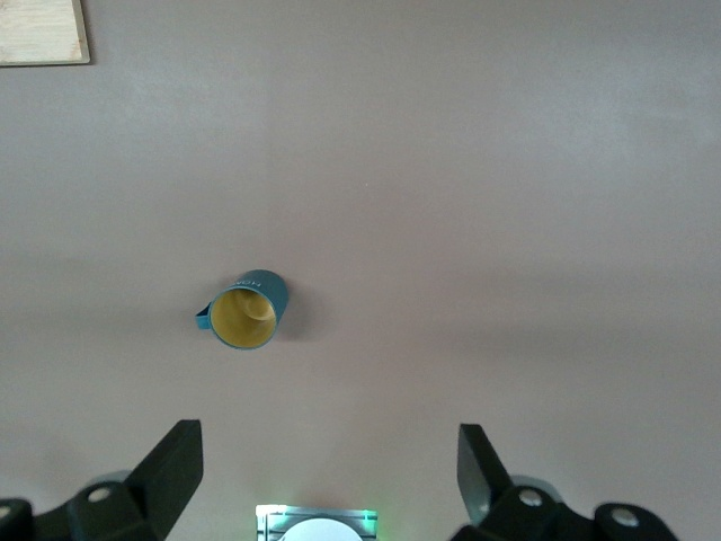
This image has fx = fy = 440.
* **more remote of point <350, 399> and point <239, 138>:** Point <350, 399>.
* **true distance point <375, 406> to point <350, 399>:** 0.039 m.
* **distance point <239, 138> to point <246, 401>:** 0.382 m.
* **point <375, 406> distance from lens:** 0.659 m.
